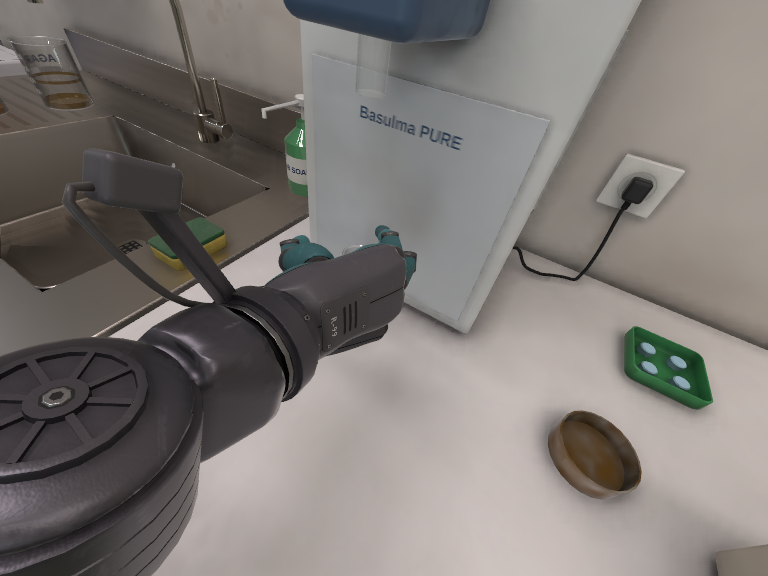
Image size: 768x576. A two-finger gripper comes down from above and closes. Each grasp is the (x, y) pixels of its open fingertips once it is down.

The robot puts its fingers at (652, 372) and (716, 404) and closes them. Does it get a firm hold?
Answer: Yes

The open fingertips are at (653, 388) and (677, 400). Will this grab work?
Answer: No

